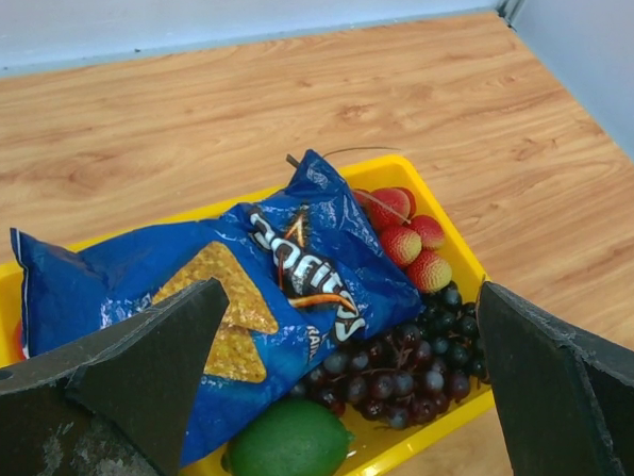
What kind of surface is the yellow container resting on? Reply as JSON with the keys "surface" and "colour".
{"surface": "wood-grain tabletop", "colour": "light brown"}
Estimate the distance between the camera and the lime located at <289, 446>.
12.0 inches
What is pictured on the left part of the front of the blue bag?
Orange-yellow triangular chips
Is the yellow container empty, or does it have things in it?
It has things in it
